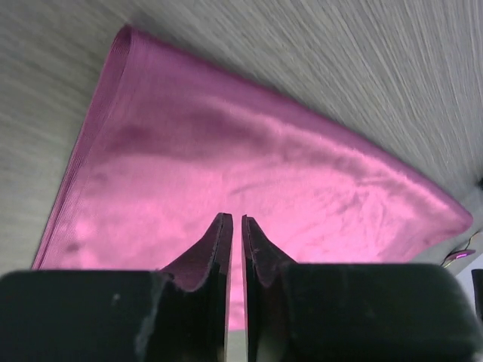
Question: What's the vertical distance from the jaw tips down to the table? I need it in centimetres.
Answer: The tips are 4.4 centimetres up.

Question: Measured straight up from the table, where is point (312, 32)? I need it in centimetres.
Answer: It's 0.0 centimetres up.

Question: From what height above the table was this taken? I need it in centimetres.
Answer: It's 13.9 centimetres up.

